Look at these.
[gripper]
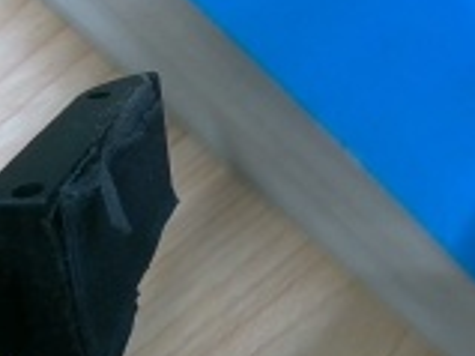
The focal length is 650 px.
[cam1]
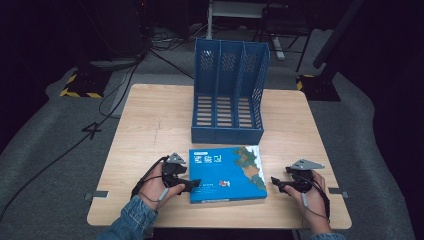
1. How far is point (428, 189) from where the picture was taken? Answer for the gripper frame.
Approximately 0.093 m.
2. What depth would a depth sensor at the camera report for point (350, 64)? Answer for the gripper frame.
Looks like 0.098 m.
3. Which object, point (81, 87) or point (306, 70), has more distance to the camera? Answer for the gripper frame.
Point (81, 87) lies farther out.
